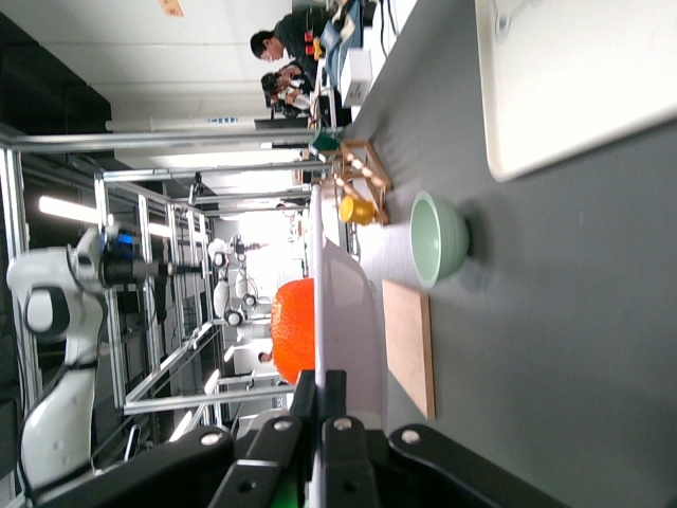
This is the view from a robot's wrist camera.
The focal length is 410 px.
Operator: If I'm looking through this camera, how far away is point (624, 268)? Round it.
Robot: It's roughly 31 cm from the lens.
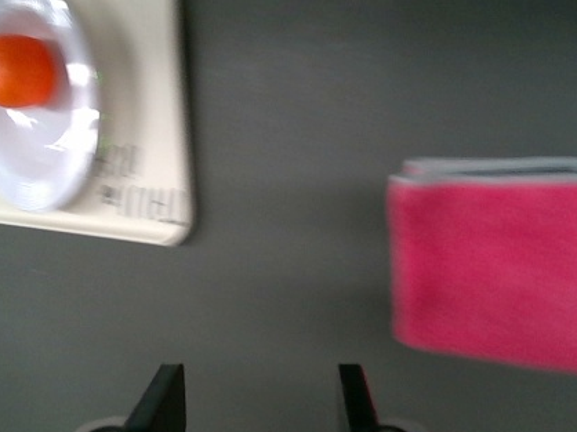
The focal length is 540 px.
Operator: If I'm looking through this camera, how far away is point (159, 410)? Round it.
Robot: It's roughly 14 cm from the lens.
